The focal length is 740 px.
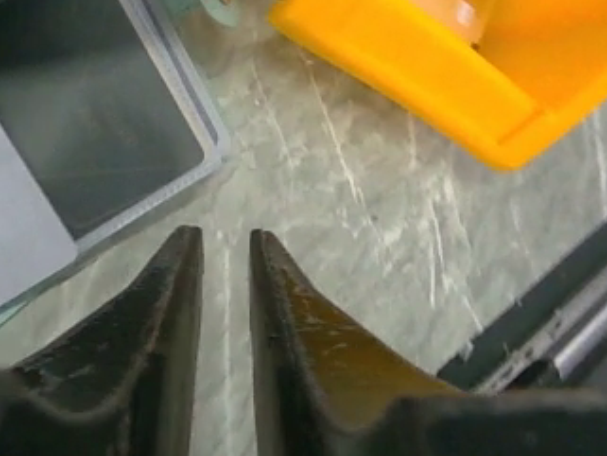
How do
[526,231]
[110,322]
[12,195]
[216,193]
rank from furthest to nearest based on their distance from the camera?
[526,231] → [216,193] → [12,195] → [110,322]

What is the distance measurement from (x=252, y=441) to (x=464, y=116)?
0.129 metres

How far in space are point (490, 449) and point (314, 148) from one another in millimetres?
227

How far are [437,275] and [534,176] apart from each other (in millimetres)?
81

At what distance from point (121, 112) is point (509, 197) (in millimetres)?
203

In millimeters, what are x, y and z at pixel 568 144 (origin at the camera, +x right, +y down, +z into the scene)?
(127, -41, 368)

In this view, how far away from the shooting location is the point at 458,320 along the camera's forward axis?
0.311 m

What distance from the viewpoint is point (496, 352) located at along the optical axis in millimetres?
340

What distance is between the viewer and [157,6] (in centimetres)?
19.1

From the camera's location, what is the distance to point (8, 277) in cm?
17.8

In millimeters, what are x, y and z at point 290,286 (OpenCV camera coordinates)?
(-2, 9, 121)

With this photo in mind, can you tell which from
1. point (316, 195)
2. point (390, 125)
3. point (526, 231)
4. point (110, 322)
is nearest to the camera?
point (110, 322)

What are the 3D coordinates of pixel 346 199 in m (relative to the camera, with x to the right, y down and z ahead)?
(0.015, -0.011, 0.268)

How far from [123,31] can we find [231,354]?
0.106 m

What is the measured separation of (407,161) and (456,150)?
0.032 metres

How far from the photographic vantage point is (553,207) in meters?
0.358

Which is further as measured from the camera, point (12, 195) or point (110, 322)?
point (12, 195)

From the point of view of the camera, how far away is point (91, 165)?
0.598ft

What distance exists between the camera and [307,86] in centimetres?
25.6

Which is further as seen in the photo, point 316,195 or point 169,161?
point 316,195

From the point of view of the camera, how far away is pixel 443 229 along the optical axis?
1.000ft

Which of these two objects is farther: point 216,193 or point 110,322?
point 216,193

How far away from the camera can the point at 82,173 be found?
18.1 centimetres
